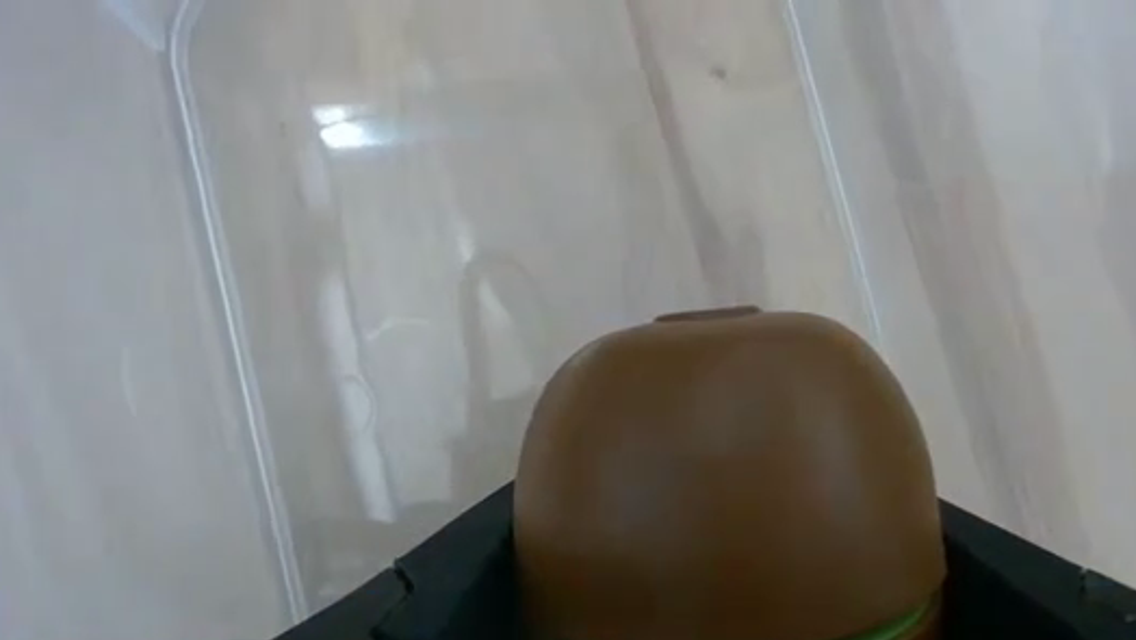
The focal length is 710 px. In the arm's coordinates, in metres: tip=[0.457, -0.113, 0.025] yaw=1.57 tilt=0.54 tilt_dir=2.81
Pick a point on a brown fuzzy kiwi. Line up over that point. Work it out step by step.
Brown fuzzy kiwi: at (720, 521)
Where the gripper would land: (727, 520)
Offset right in the image ≈ -0.012 m
Offset up in the image ≈ 0.001 m
Image right, in the arm's axes = (cos(yaw), sin(yaw)) = (cos(1.57), sin(1.57)) = (0.001, 1.000)
Image up, in the arm's axes = (-sin(yaw), cos(yaw)) = (-1.000, 0.001)
Move = offset right · image right + offset up · image up = -0.012 · (0.001, 1.000) + 0.001 · (-1.000, 0.001) = (-0.001, -0.012) m
Goal = tip + move = (0.457, -0.113) + (-0.001, -0.012) = (0.456, -0.125) m
Distance to move = √((-0.001)² + (-0.012)²) = 0.012 m
Lined up to begin with (within 0.02 m)? 0.012 < 0.02, so yes
